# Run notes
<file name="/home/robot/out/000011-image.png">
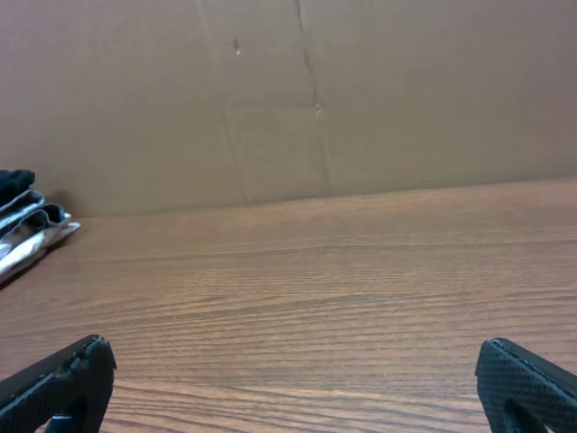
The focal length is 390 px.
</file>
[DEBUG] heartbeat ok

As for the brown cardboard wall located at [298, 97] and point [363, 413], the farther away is the brown cardboard wall located at [298, 97].
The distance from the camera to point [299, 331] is 0.375 m.
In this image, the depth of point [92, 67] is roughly 0.627 m.
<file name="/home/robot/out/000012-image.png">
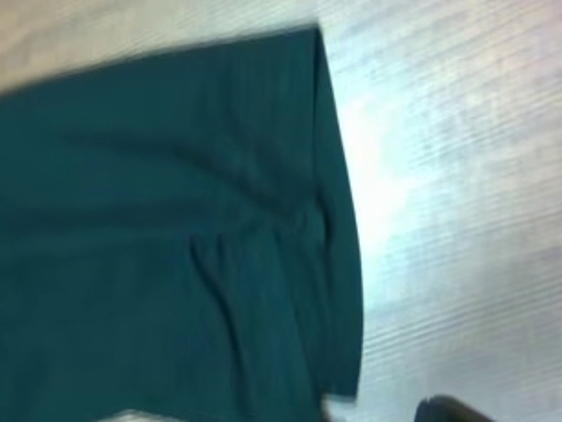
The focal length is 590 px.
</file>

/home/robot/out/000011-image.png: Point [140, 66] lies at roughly 0.612 m from the camera.
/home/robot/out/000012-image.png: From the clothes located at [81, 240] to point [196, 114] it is 0.129 m.
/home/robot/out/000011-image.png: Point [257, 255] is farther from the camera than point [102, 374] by 0.427 m.
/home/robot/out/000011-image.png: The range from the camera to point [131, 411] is 0.327 m.
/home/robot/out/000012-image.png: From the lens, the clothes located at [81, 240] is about 0.433 m away.
